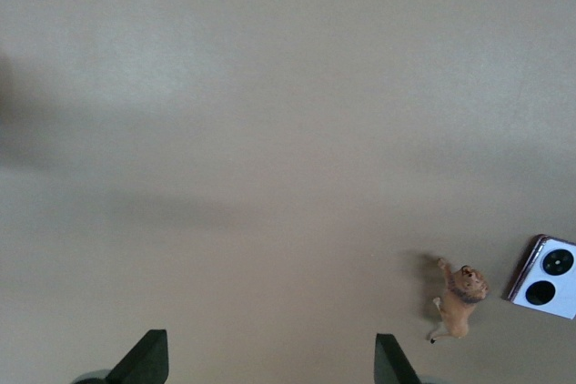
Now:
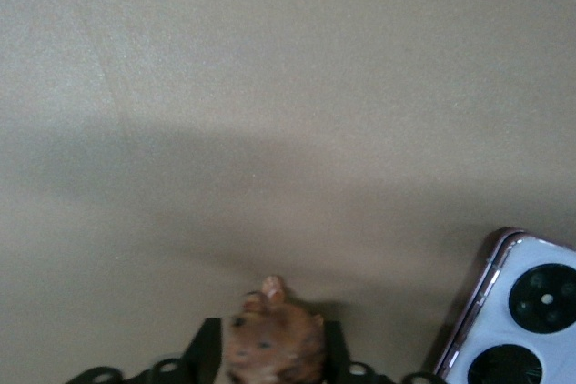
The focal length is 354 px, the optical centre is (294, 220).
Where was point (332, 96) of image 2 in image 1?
[471, 188]
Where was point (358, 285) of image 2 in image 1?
[477, 260]
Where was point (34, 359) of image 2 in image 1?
[328, 301]
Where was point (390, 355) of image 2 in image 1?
[489, 289]
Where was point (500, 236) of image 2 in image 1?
[537, 238]
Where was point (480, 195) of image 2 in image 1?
[528, 223]
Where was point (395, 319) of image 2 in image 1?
[492, 274]
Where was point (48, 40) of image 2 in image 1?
[354, 171]
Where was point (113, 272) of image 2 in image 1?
[370, 261]
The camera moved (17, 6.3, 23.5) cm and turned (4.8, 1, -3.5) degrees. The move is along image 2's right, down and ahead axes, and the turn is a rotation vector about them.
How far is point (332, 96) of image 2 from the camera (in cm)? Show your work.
In image 1: (471, 188)
Lens distortion: small
With the camera's turn undone = (471, 188) rotated by (-4.8, -1, 3.5) degrees = (464, 228)
Shift in x = 464 - 332 = 132 px
Pixels from centre = 464 - 294 = 170 px
Depth = (focal length · move right - pixels from centre · move ahead) / shift = (354 · 17 - 170 · 23.5) / 132 = (6018 - 3995) / 132 = 2023 / 132 = 15.3 cm
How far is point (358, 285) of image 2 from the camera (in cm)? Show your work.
In image 1: (477, 260)
Lens distortion: small
With the camera's turn undone = (477, 260) rotated by (-4.8, -1, 3.5) degrees = (468, 301)
Shift in x = 468 - 358 = 110 px
Pixels from centre = 468 - 294 = 174 px
Depth = (focal length · move right - pixels from centre · move ahead) / shift = (354 · 17 - 174 · 23.5) / 110 = (6018 - 4089) / 110 = 1929 / 110 = 17.5 cm
